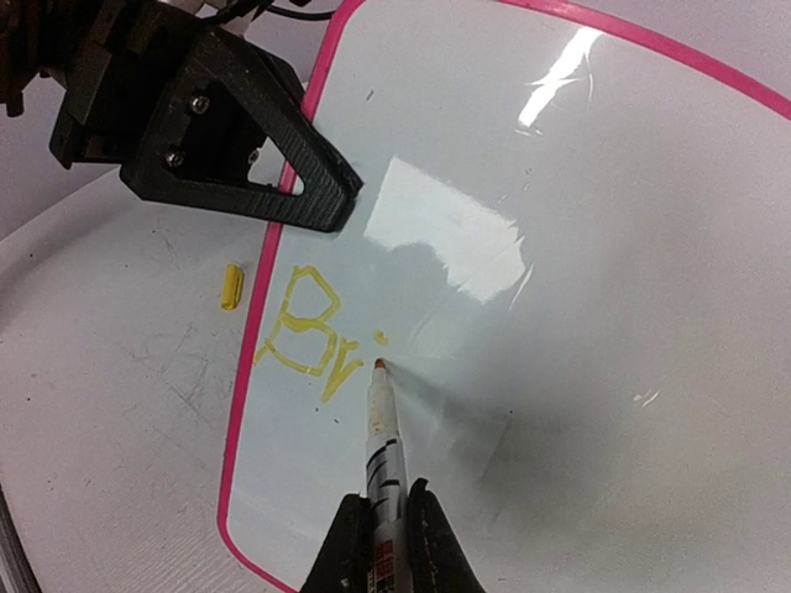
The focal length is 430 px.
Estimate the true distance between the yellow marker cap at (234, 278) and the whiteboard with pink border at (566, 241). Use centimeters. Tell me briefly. Around 30.1 cm.
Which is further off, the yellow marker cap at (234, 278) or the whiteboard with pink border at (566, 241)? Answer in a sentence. It would be the yellow marker cap.
